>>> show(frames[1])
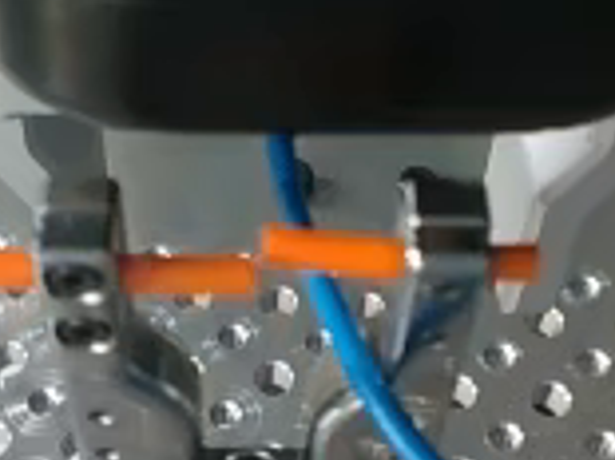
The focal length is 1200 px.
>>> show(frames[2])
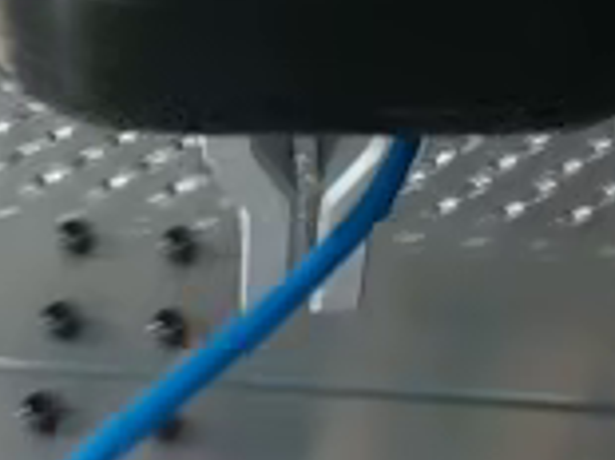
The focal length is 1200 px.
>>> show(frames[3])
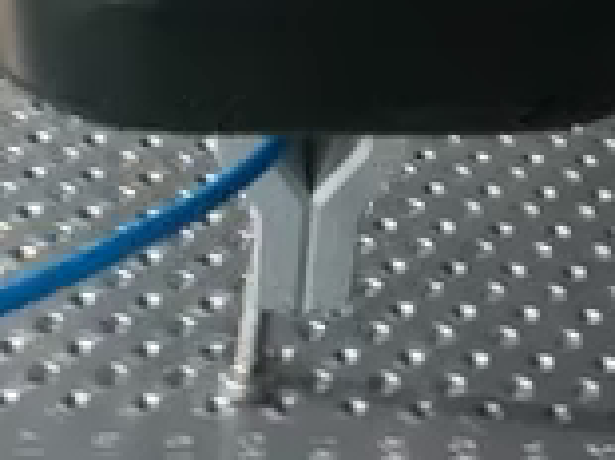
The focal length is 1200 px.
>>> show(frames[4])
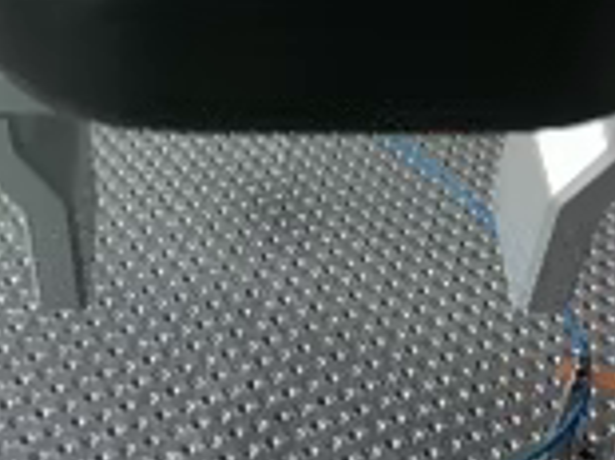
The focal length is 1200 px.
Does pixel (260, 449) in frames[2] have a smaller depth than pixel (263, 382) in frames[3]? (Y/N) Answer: Y.
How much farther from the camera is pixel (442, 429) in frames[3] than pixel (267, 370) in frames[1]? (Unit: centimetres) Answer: 7.6 centimeters.
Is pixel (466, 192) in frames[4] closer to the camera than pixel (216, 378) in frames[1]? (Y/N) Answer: N.
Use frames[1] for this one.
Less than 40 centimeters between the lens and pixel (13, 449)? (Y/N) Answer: Y.
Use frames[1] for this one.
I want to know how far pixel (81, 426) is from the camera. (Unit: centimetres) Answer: Roughly 10.1 centimeters.
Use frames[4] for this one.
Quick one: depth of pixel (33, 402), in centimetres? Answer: Roughly 62.6 centimeters.
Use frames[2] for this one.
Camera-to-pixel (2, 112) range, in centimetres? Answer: Roughly 37.6 centimeters.
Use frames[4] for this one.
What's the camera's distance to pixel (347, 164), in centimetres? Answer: Roughly 86.3 centimeters.
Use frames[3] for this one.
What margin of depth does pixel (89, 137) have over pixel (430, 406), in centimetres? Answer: Roughly 7.2 centimeters.
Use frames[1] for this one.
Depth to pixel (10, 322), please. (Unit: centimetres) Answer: Roughly 27.3 centimeters.
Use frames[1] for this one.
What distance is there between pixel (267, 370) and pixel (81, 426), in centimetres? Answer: Roughly 17.0 centimeters.
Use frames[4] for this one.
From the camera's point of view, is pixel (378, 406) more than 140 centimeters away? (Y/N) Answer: N.
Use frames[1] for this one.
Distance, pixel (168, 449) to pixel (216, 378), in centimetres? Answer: Roughly 16.0 centimeters.
